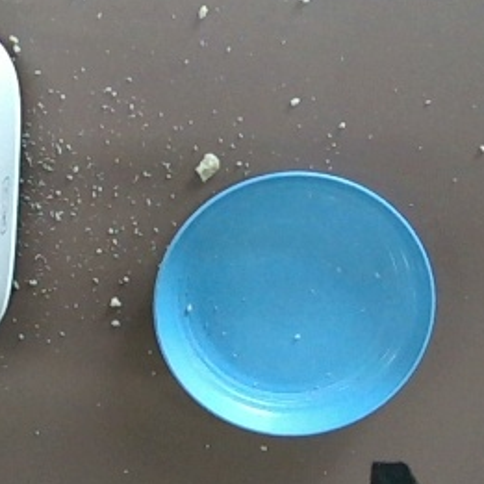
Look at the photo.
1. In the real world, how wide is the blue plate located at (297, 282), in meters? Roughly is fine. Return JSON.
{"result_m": 0.20}
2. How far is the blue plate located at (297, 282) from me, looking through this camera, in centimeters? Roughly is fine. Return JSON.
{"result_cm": 52}
